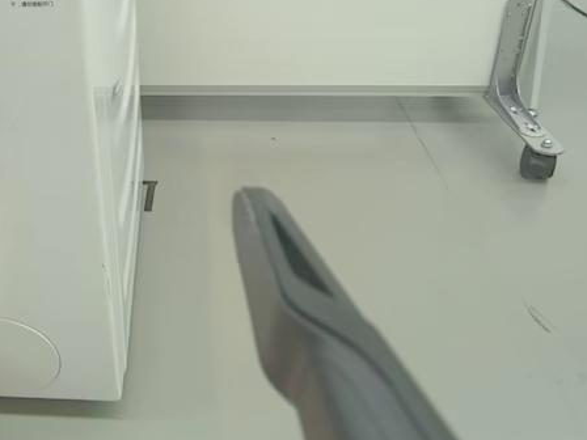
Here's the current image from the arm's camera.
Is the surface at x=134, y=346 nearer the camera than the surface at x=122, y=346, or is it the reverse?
The surface at x=122, y=346
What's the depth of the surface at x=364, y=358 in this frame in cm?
8.7 centimeters
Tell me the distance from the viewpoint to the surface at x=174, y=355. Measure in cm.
71.0 centimeters
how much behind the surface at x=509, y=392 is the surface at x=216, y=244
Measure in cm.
14.0 centimeters
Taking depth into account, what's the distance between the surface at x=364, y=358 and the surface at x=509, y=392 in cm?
70.1 centimeters
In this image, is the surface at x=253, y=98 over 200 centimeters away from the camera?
Nope
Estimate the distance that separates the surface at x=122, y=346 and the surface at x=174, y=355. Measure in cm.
11.1 centimeters
